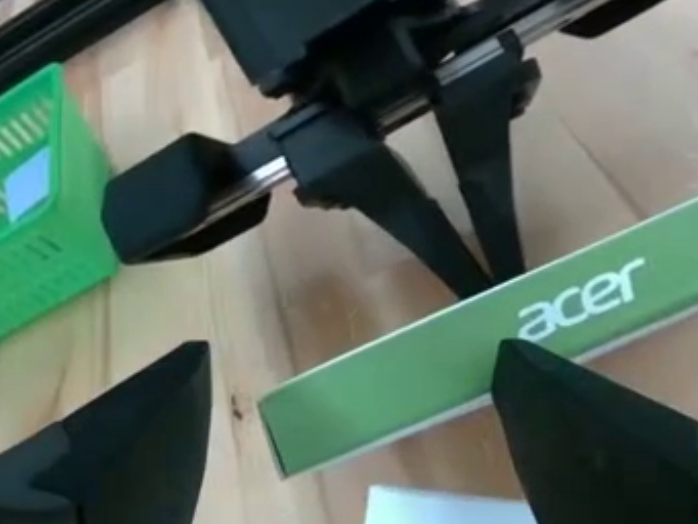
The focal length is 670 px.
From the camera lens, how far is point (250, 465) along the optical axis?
206mm

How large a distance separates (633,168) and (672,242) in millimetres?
107

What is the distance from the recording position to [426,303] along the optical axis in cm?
21.4

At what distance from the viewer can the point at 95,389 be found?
25.1 cm

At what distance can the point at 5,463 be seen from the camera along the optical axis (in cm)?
6.4

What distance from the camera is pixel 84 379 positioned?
0.843ft

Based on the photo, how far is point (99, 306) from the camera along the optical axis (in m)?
0.28

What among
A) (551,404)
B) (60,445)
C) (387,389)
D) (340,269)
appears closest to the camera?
(60,445)

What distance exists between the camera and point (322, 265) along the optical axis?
241 millimetres

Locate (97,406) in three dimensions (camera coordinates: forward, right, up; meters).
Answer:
(0.078, -0.030, -0.017)

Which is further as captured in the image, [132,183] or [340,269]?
[340,269]

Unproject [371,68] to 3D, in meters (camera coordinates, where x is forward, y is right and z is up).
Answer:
(0.166, 0.005, 0.048)

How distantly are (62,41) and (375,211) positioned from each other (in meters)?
0.34

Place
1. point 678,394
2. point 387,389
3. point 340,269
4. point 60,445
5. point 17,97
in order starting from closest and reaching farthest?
point 60,445 < point 387,389 < point 678,394 < point 340,269 < point 17,97

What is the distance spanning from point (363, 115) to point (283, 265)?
0.09m

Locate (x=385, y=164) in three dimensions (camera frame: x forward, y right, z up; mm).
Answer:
(178, 9, 26)

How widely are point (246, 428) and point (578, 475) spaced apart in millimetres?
147

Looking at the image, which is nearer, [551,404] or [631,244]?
[551,404]

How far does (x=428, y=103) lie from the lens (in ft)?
0.57

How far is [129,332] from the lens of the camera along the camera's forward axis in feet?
0.86

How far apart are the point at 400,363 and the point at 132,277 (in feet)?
0.65

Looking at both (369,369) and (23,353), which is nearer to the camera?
(369,369)

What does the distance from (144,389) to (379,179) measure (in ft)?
0.36
